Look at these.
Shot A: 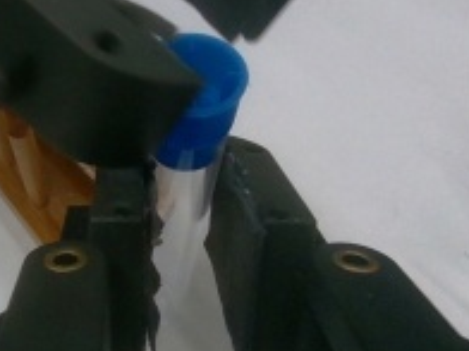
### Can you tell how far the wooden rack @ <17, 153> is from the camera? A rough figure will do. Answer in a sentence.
The camera is separated from the wooden rack @ <17, 153> by 20 cm.

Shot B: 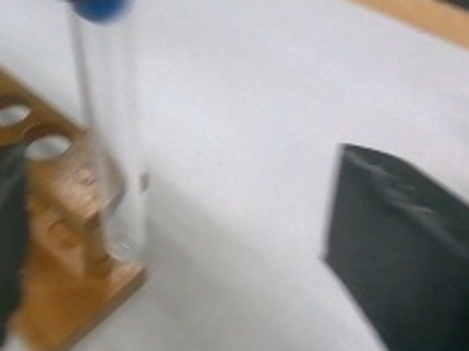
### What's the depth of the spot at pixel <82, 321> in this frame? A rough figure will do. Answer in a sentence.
The photo places the spot at pixel <82, 321> at a depth of 24 cm.

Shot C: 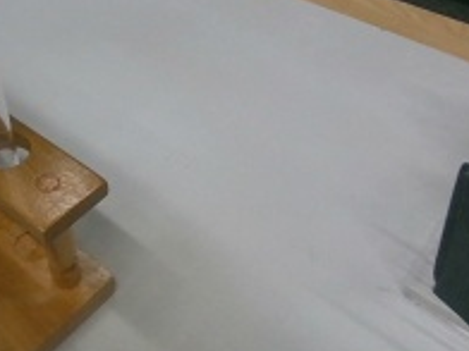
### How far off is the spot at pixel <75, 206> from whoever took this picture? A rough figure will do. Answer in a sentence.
The spot at pixel <75, 206> lies at roughly 20 cm from the camera.

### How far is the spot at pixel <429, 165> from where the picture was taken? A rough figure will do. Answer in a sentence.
The camera depth at the spot at pixel <429, 165> is 36 cm.

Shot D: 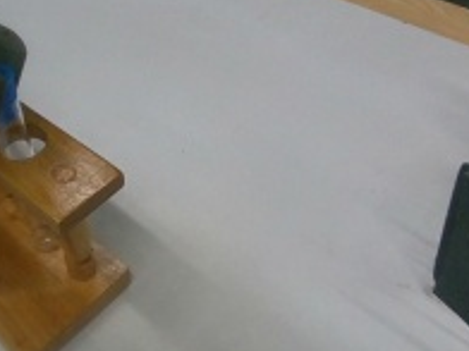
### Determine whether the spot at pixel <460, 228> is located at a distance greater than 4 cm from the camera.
yes

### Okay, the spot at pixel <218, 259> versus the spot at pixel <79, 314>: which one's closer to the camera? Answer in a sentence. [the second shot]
Between the spot at pixel <218, 259> and the spot at pixel <79, 314>, the lens is nearest to the spot at pixel <79, 314>.

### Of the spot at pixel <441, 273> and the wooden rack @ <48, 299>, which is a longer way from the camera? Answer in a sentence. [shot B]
Measured from the camera, the farther of the spot at pixel <441, 273> and the wooden rack @ <48, 299> is the wooden rack @ <48, 299>.

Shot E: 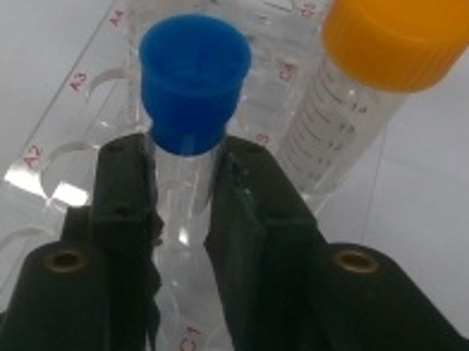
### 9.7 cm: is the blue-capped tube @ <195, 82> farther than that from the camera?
no

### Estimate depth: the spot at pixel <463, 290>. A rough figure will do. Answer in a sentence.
In this image, the depth of the spot at pixel <463, 290> is roughly 20 cm.

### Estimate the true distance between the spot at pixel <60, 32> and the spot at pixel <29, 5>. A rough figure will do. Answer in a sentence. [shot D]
The distance of the spot at pixel <60, 32> from the spot at pixel <29, 5> is about 6 cm.

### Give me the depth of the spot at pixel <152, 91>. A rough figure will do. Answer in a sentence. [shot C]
Relative to the camera, the spot at pixel <152, 91> sits at a depth of 38 cm.

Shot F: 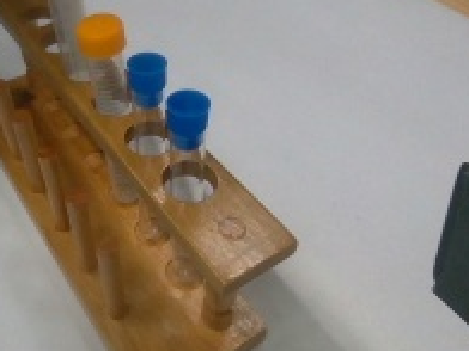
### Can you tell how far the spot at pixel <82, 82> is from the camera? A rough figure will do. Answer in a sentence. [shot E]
The spot at pixel <82, 82> appears at a camera distance of 13 cm.

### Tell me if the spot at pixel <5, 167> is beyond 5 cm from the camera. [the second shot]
yes

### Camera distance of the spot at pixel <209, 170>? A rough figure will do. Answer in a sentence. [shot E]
The distance between the lens and the spot at pixel <209, 170> is 8 cm.

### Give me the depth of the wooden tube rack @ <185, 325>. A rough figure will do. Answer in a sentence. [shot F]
The wooden tube rack @ <185, 325> appears at a camera distance of 25 cm.

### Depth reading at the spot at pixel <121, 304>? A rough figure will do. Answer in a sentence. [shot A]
The camera depth at the spot at pixel <121, 304> is 8 cm.

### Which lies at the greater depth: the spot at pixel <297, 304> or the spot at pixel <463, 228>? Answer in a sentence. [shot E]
Depth comparison of the spot at pixel <297, 304> and the spot at pixel <463, 228>: the farther is the spot at pixel <463, 228>.

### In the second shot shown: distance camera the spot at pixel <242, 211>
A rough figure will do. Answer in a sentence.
The camera sees the spot at pixel <242, 211> at a depth of 32 cm.

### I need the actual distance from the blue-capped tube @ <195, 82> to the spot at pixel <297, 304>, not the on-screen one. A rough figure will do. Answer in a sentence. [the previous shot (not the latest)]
The spot at pixel <297, 304> lies at a distance from the blue-capped tube @ <195, 82> of about 4 cm.

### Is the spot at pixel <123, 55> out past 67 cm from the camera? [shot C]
no

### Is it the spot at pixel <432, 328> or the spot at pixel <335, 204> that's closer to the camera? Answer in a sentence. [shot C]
Looking at the spot at pixel <432, 328> and the spot at pixel <335, 204>, the camera sits closer to the spot at pixel <432, 328>.

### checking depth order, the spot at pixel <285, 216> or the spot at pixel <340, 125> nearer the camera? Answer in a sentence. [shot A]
Checking the spot at pixel <285, 216> against the spot at pixel <340, 125>, the one with less depth is the spot at pixel <285, 216>.

